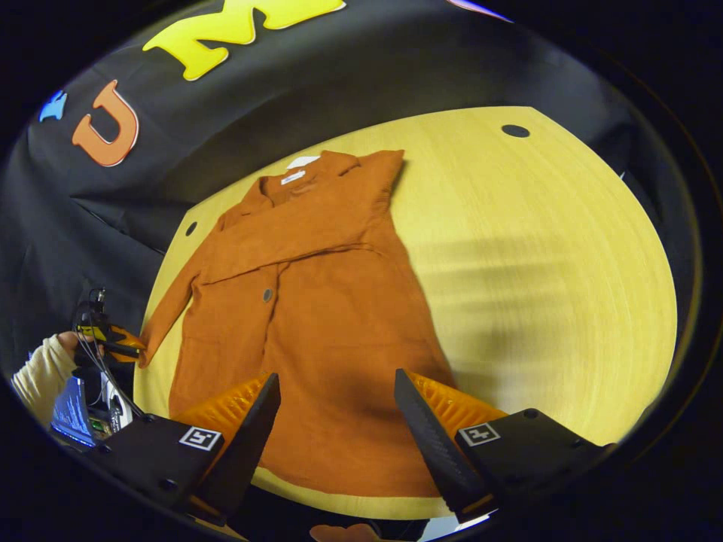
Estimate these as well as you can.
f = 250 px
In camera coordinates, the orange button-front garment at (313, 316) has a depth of 264 millimeters.
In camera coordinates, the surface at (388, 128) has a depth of 434 millimeters.
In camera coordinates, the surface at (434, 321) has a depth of 225 millimeters.
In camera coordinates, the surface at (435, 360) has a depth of 197 millimeters.
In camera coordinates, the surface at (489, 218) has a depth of 252 millimeters.
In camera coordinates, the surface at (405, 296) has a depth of 237 millimeters.
